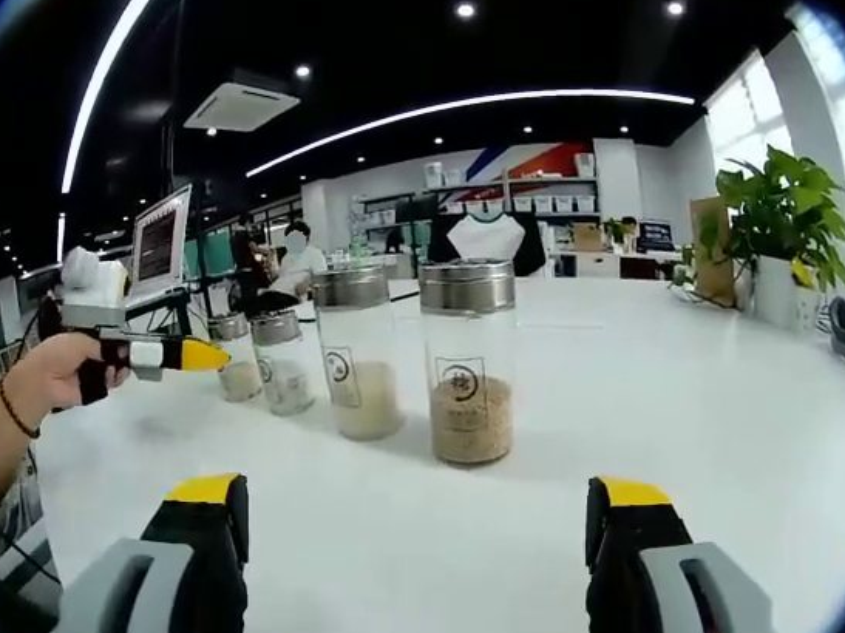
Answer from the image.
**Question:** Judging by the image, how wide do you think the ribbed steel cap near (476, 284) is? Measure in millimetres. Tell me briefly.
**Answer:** It measures about 25 millimeters.

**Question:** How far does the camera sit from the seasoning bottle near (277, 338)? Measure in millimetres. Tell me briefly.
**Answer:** Its depth is about 253 millimeters.

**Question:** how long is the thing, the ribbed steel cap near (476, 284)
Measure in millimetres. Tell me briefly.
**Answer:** Around 49 millimeters, longest side.

